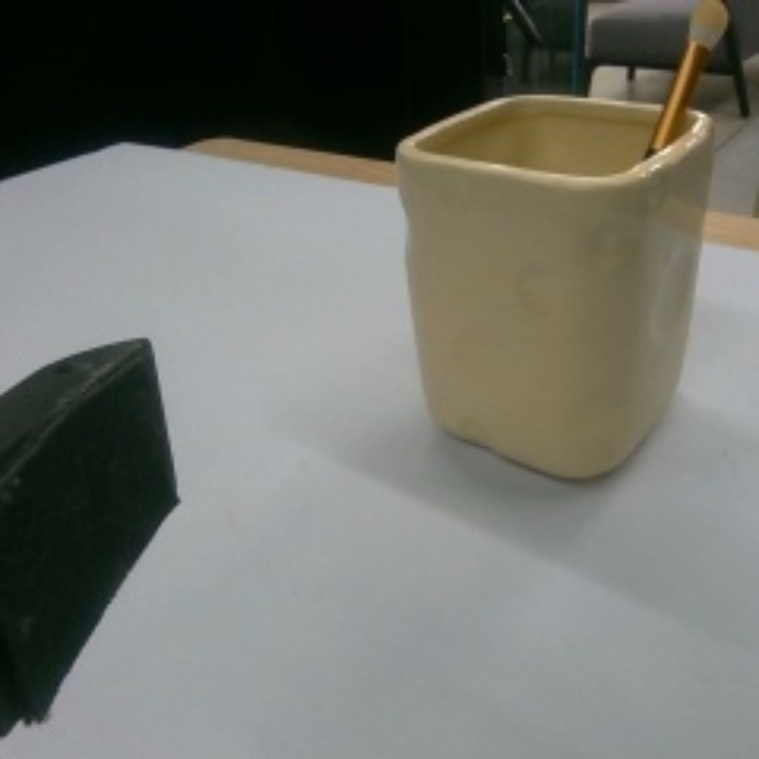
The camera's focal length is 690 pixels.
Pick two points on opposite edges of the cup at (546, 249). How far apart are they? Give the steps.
Real span ≈ 13.5 cm
Edge pixels: (526, 467), (560, 98)
Apparent span = √((560 - 526)² + (467 - 98)²) = 371 px
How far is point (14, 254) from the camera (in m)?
0.45
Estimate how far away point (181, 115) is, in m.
1.41
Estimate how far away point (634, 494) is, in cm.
23.8
